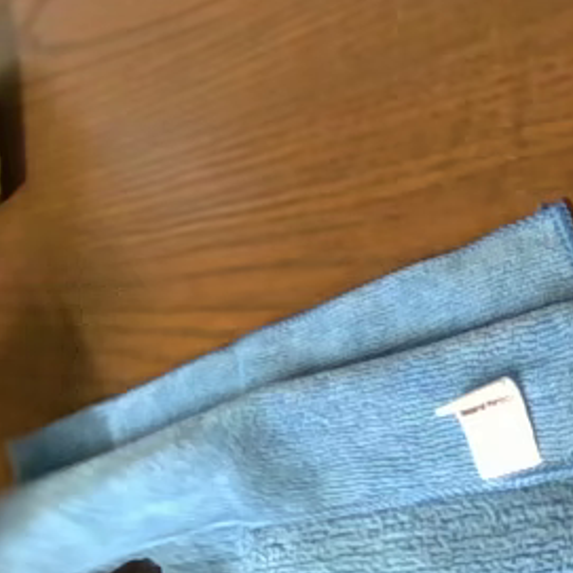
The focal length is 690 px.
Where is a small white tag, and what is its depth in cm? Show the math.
Location: (489, 411)
Edge pixels: (472, 392), (513, 473)
Size in the image = sqrt((513 - 472)^2 + (473 - 392)^2) = 91 px
Real size ≈ 2.6 cm
Distance = focal length * real size / size in the image = 690 * 2.6 / 91 = 19.7 cm
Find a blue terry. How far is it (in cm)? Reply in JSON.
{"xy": [516, 271], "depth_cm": 21.8}
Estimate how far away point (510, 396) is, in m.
0.195
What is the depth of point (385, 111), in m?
0.263
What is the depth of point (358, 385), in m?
0.224
